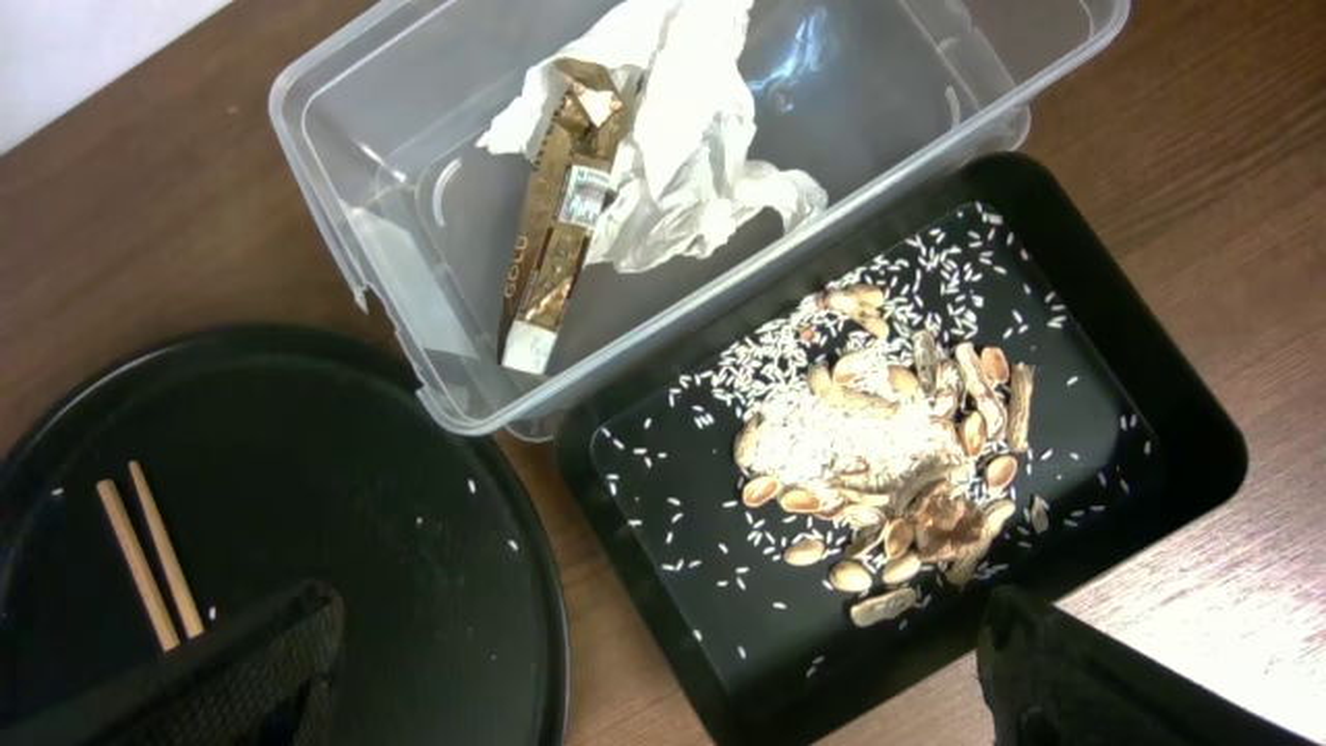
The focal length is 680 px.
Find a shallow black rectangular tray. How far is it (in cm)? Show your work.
Pixel: (784, 672)
Edge pixels: (635, 602), (1142, 303)
Span in the image = √((1142 - 635)² + (602 - 303)²) = 589 px
Physical span ≈ 27.4 cm
Distance from the camera = focal length × physical span / span in the image = 680 × 27.4 / 589 = 31.6 cm
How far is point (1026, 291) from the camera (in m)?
0.343
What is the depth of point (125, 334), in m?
0.404
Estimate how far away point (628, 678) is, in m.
0.347
